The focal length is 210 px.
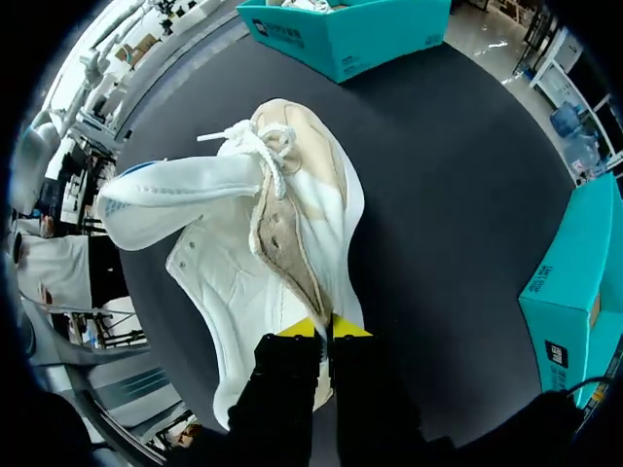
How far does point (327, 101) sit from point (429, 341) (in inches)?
14.41

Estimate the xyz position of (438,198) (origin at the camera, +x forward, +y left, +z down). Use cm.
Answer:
(22.3, -14.1, -5.1)

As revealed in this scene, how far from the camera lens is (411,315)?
21.7cm

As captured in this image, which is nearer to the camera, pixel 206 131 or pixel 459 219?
pixel 459 219

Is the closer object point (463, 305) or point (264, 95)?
point (463, 305)

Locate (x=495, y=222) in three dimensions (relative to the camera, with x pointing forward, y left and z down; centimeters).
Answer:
(20.4, -23.0, -2.3)

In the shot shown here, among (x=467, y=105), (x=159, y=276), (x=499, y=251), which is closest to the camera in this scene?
(x=499, y=251)

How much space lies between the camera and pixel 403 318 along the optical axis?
219 mm

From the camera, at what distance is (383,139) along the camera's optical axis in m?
0.242

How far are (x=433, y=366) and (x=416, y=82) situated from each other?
42.9 centimetres

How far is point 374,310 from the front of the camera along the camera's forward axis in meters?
0.226

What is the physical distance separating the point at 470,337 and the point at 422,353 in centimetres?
7.1

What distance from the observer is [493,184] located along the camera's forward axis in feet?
0.681

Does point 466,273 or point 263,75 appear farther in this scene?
point 263,75

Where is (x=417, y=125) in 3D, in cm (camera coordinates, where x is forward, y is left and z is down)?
(23.5, -12.9, -16.0)

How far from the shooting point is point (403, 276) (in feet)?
0.735

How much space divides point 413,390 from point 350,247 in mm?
219

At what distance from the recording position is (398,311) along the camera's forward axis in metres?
0.221

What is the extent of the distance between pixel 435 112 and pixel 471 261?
8.67 inches

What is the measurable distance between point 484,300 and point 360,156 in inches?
9.90

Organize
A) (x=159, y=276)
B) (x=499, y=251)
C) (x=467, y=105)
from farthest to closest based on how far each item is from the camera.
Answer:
(x=159, y=276) > (x=467, y=105) > (x=499, y=251)

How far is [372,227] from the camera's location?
0.236 meters

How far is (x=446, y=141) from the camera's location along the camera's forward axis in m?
0.225
